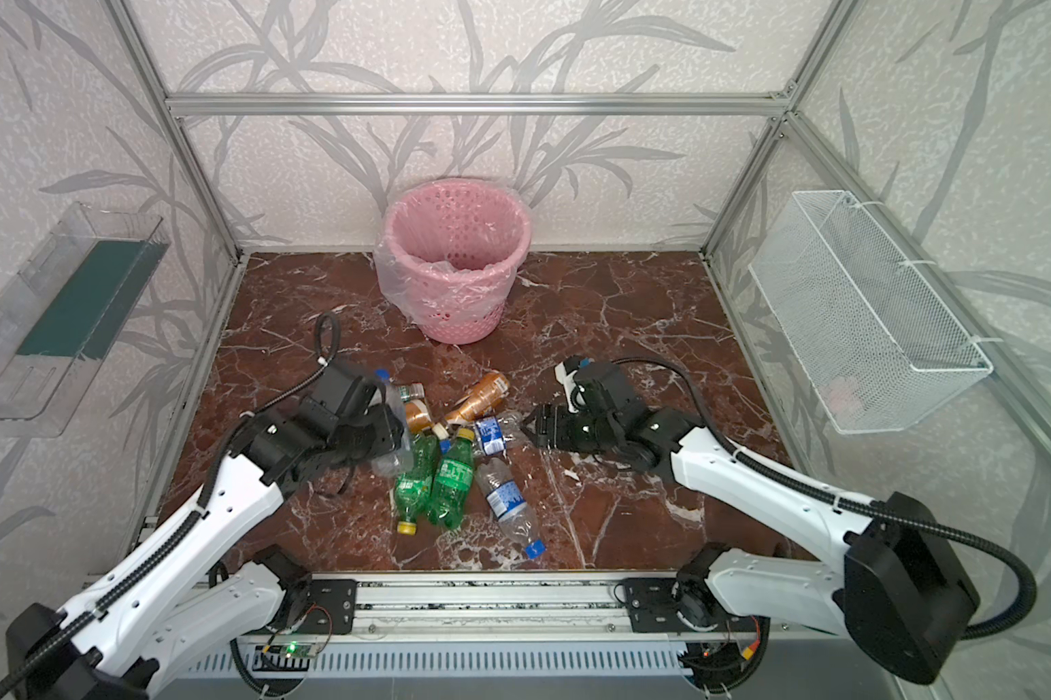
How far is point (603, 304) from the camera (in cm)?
114.2
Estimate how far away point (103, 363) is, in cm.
65.2
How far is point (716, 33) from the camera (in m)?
0.900
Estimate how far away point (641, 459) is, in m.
0.598
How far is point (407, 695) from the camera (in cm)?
68.5
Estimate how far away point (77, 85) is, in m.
0.770
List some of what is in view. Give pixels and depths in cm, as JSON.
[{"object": "green Sprite bottle yellow cap", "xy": [454, 471], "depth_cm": 82.4}, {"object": "white wire mesh basket", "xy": [875, 360], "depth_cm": 78.2}, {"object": "horizontal aluminium frame bar", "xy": [175, 105], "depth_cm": 96.3}, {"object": "clear plastic bin liner", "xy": [450, 251], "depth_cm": 111.8}, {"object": "Nescafe brown bottle", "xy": [485, 395], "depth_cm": 92.9}]
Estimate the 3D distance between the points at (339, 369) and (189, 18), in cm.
71.0
